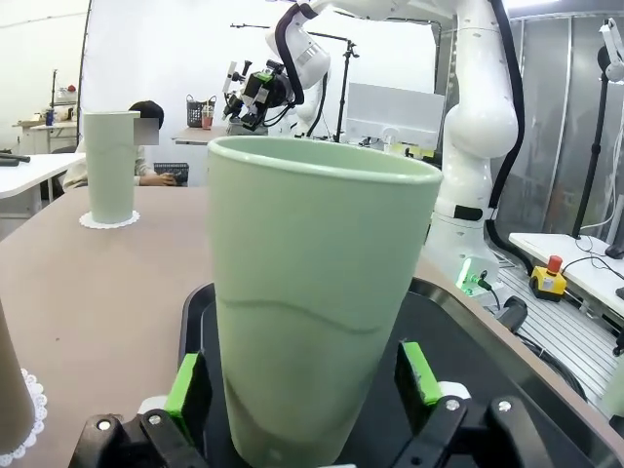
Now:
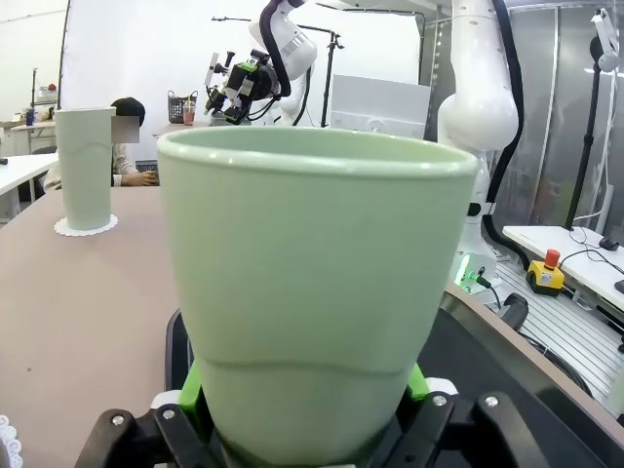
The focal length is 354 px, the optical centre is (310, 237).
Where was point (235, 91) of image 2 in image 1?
[251, 98]
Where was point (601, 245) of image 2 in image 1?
[606, 253]
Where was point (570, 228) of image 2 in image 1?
[577, 237]
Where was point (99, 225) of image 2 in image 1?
[122, 220]
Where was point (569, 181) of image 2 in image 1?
[582, 191]
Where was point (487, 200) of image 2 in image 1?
[490, 206]
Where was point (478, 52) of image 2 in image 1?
[480, 63]
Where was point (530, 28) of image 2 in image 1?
[544, 38]
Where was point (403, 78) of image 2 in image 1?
[419, 86]
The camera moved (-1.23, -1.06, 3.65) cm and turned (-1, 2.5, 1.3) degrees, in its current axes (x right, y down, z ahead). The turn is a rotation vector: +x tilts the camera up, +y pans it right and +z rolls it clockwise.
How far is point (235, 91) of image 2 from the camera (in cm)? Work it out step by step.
In image 1: (251, 98)
Lens distortion: too large to triangulate
Depth ≈ 63.2 cm
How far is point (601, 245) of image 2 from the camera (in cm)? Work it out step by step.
In image 1: (606, 253)
Lens distortion: too large to triangulate
Depth ≈ 89.8 cm
